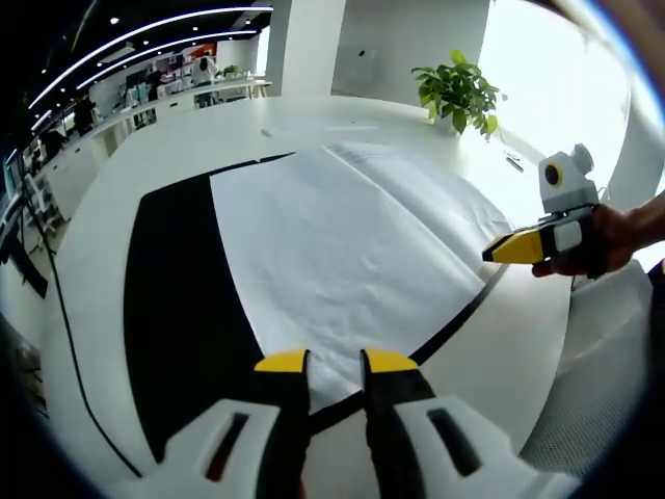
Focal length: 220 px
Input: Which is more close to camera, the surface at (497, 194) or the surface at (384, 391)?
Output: surface at (384, 391)
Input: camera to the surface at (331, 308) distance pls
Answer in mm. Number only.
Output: 147
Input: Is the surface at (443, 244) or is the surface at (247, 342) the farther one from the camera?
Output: surface at (443, 244)
